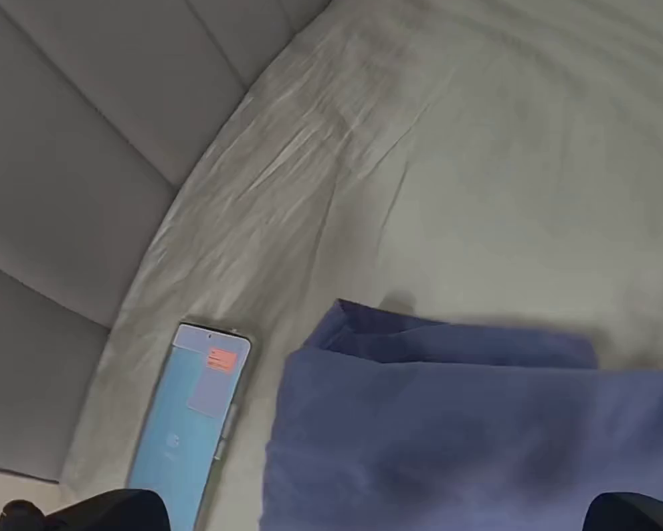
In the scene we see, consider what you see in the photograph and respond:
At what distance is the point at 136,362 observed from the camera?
0.30 m

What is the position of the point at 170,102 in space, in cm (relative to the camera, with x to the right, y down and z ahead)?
(-16.8, -17.1, 35.5)

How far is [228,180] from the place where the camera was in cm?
36.8

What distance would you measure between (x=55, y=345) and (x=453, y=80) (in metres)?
0.42

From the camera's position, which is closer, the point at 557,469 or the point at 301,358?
the point at 557,469

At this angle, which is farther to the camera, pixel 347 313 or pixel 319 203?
pixel 319 203

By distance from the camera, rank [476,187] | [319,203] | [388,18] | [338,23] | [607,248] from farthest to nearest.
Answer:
[338,23]
[388,18]
[319,203]
[476,187]
[607,248]

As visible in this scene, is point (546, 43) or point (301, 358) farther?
point (546, 43)

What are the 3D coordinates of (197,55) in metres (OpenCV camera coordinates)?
(-0.152, -0.234, 0.372)

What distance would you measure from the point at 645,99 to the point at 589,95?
0.05 metres

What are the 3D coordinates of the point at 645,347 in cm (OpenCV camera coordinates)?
(15.4, 3.6, 14.1)

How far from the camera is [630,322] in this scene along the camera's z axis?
15.1 cm

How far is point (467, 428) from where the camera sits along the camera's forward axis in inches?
5.76

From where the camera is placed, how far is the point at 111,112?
0.30m

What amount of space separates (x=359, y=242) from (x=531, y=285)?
11.5 cm

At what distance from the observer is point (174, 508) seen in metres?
0.22

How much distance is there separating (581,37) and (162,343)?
0.47 m

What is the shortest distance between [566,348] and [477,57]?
0.28 m

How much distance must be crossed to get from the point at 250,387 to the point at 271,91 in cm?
34.6

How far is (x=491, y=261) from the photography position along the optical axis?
0.666 ft

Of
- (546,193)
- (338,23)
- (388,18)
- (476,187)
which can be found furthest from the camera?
(338,23)

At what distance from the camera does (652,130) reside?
0.632ft

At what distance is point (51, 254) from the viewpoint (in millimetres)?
271
